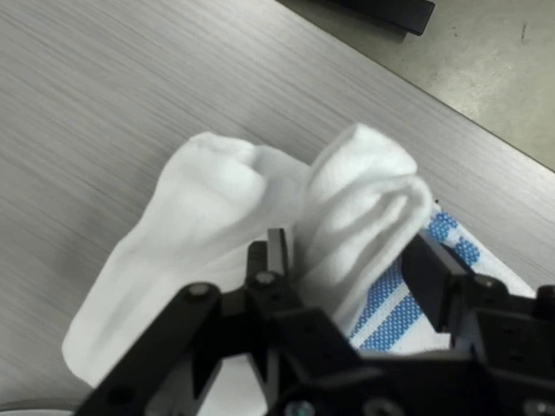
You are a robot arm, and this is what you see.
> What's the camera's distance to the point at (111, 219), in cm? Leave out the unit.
20.1
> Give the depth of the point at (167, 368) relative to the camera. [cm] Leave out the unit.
8.7
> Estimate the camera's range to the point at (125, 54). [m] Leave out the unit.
0.186
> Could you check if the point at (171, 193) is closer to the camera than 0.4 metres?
Yes.
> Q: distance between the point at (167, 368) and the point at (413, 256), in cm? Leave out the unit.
10.6
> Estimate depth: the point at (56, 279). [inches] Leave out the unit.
8.2
